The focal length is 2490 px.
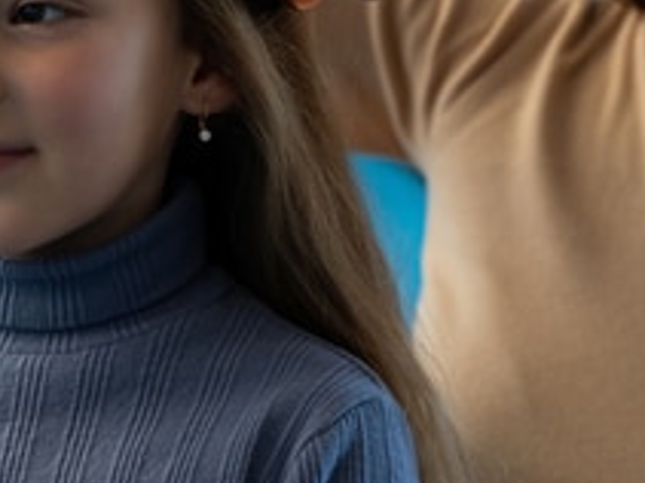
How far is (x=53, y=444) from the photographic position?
1.13 metres

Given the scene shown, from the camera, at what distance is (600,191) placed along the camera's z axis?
148cm

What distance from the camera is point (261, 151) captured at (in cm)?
121

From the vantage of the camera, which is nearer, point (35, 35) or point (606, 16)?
point (35, 35)

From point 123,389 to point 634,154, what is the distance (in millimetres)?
468

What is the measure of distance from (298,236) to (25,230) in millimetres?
157

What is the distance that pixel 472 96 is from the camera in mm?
1562

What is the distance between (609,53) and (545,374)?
231 millimetres

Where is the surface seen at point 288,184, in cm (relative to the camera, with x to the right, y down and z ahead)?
(-2, -3, 121)

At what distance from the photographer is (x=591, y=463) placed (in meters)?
1.41

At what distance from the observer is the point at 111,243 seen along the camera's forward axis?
1.15 metres

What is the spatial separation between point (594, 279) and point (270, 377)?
38cm

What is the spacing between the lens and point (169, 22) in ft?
3.81

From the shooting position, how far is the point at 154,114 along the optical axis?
115cm

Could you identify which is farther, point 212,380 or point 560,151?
point 560,151

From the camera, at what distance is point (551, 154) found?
4.96ft

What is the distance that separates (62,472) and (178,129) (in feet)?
0.63

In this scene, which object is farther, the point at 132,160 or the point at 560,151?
the point at 560,151

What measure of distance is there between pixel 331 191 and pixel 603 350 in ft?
0.88

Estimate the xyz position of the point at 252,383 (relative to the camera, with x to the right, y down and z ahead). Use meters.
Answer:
(-0.03, 0.06, 1.12)

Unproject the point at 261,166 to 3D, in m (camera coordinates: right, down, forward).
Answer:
(-0.03, -0.04, 1.21)
